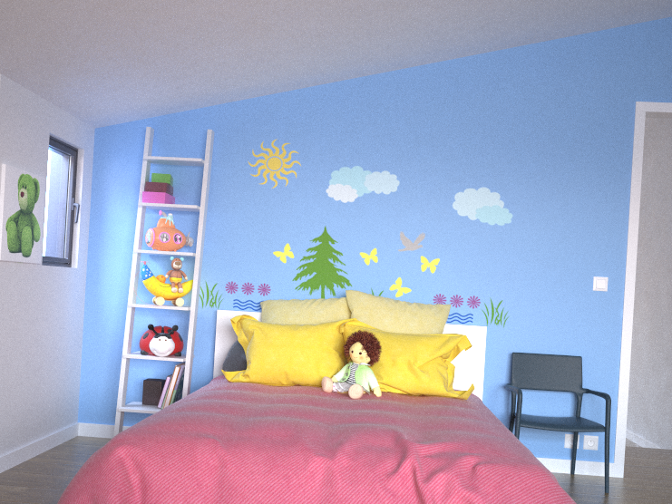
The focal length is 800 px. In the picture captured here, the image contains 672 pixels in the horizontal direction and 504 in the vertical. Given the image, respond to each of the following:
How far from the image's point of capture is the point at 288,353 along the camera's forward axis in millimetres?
3984

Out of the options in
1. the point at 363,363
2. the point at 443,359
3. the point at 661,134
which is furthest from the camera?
the point at 661,134

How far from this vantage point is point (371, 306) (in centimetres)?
436

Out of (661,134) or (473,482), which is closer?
(473,482)

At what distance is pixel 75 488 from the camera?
254 centimetres

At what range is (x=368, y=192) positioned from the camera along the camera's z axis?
4703 mm

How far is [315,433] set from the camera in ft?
9.17

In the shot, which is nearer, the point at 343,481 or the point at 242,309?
the point at 343,481

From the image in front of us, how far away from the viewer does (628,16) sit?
451cm

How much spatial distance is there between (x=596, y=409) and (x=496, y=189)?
137 centimetres

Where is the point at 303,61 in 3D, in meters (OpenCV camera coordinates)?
(-0.17, -0.99, 4.23)

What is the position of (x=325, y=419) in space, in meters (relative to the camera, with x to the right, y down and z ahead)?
(-0.04, 0.65, 3.11)

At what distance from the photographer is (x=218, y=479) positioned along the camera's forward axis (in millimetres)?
2546

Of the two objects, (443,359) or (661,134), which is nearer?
(443,359)

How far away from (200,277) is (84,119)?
1118mm

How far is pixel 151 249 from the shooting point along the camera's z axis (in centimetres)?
475

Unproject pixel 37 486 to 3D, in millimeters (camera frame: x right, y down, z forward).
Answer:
(-1342, 1054, 3522)

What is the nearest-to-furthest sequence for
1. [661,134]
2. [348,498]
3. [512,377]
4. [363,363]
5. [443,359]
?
[348,498] → [363,363] → [443,359] → [512,377] → [661,134]

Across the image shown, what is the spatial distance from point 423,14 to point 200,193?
5.57ft

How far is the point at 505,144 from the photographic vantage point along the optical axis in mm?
4677

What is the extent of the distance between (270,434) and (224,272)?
6.85 ft

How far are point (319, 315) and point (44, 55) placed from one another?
6.20ft

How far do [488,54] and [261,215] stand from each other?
5.25ft
